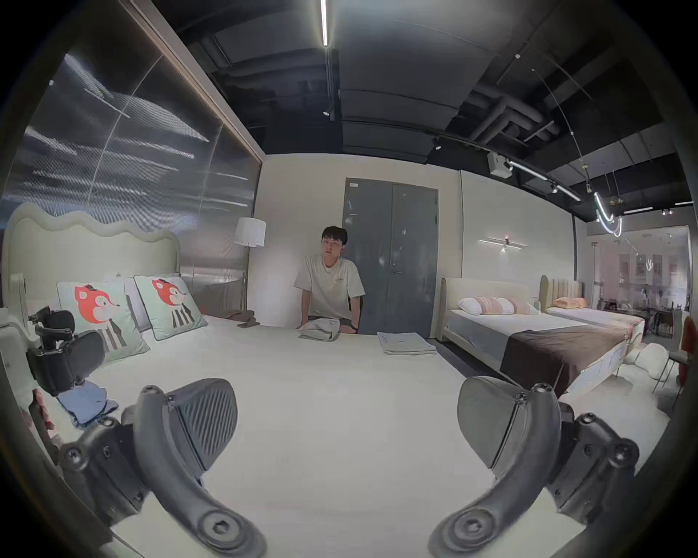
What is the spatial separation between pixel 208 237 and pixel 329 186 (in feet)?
5.93

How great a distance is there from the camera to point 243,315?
182.1 centimetres

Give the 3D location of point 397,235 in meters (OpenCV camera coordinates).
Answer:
(0.695, -0.640, 2.869)

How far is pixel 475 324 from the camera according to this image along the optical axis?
1937mm

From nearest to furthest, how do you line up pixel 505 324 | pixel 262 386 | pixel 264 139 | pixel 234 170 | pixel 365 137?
pixel 262 386 < pixel 505 324 < pixel 234 170 < pixel 365 137 < pixel 264 139

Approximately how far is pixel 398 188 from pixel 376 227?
71.3cm

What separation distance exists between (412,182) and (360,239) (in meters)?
1.24

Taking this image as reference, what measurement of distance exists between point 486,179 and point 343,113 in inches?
104.25

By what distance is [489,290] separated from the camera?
265.9 cm

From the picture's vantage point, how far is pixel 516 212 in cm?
283.9

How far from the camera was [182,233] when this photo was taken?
4.718 ft

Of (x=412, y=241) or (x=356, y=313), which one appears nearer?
(x=356, y=313)

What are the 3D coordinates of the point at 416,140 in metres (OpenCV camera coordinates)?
(0.902, -1.883, 2.279)

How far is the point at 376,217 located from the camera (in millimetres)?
2855

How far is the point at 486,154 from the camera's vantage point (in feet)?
9.35

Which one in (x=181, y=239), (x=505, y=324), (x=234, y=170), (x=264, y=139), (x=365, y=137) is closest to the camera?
(x=181, y=239)

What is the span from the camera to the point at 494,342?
1.55 meters

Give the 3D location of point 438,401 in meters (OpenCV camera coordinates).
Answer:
(0.298, 0.403, 0.570)

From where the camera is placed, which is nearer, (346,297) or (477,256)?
(346,297)

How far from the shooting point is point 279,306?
2.81 meters

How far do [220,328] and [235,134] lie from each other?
7.695ft

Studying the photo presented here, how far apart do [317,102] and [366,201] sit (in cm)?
193.8

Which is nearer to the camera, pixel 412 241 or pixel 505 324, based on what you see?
pixel 505 324
